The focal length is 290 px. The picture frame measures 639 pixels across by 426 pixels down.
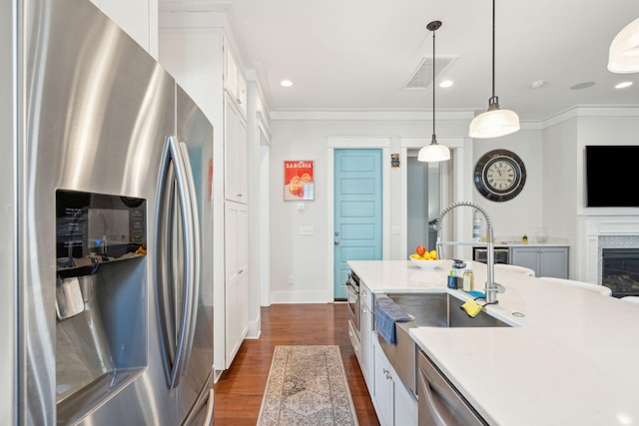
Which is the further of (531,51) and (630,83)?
(630,83)

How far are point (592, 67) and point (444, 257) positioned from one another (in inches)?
107

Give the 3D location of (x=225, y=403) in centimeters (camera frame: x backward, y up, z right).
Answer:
(-197, -128, -63)

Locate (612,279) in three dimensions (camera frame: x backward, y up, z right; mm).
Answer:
(-4113, -941, 4122)

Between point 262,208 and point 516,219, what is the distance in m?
4.05

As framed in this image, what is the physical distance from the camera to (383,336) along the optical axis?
138 centimetres

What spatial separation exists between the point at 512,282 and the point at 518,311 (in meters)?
0.66

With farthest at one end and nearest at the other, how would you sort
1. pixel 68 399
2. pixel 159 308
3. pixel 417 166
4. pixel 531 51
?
pixel 417 166, pixel 531 51, pixel 159 308, pixel 68 399

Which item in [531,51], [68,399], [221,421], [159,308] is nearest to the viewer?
[68,399]

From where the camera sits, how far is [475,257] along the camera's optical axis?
4.34 m

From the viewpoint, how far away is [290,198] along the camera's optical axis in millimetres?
4297

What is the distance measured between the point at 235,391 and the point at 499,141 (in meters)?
4.98

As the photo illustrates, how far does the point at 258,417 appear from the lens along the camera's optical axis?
5.97 feet

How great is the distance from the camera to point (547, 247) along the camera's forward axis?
425 centimetres

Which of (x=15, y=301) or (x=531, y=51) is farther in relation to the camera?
(x=531, y=51)

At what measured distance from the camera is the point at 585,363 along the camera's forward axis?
79 centimetres

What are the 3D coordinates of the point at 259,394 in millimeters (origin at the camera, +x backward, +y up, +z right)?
(-2057, -1278, -425)

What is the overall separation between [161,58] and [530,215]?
5.40m

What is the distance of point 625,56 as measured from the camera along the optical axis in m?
1.11

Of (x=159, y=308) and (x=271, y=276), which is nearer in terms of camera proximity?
(x=159, y=308)

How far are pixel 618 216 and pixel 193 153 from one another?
18.2 ft

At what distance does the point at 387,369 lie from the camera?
147 centimetres

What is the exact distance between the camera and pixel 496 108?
1.81 m
